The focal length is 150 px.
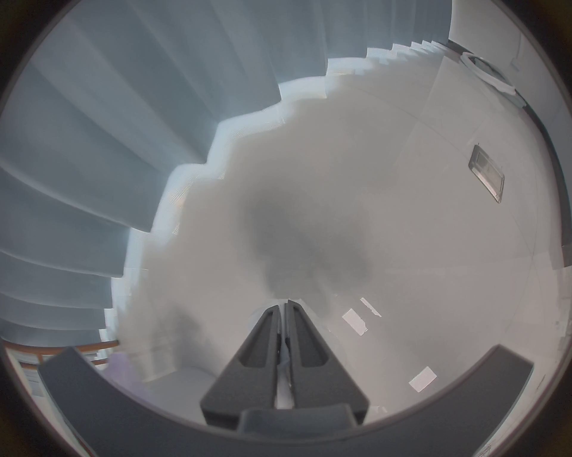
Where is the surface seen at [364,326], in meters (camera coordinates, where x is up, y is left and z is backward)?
(-0.145, -0.118, -0.191)

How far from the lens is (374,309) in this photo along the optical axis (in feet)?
0.633

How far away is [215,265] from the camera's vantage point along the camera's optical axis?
0.896 ft

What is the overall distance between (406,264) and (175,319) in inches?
18.31

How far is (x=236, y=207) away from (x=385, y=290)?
0.293m

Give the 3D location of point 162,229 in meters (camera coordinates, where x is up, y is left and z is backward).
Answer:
(0.001, 0.321, -0.335)

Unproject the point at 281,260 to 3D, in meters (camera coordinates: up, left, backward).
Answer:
(-0.049, 0.007, -0.245)

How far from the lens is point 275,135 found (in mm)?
307

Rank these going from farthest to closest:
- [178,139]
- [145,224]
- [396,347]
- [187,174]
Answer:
1. [187,174]
2. [145,224]
3. [178,139]
4. [396,347]

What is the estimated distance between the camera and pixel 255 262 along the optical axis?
0.837 feet

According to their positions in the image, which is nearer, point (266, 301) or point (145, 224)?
point (266, 301)

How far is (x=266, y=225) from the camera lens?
0.265 m

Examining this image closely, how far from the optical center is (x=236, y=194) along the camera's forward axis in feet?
0.971

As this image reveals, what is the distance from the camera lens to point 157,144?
0.775ft

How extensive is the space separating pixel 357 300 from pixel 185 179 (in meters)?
0.461

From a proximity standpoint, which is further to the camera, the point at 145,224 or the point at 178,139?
the point at 145,224

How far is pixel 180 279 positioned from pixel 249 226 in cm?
20.1

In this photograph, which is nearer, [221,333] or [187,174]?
[221,333]

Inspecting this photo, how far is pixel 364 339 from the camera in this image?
0.185 m

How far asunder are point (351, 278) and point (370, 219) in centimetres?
9.7

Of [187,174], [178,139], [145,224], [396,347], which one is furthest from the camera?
[187,174]

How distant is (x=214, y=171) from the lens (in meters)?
0.327

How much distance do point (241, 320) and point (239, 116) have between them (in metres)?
0.443
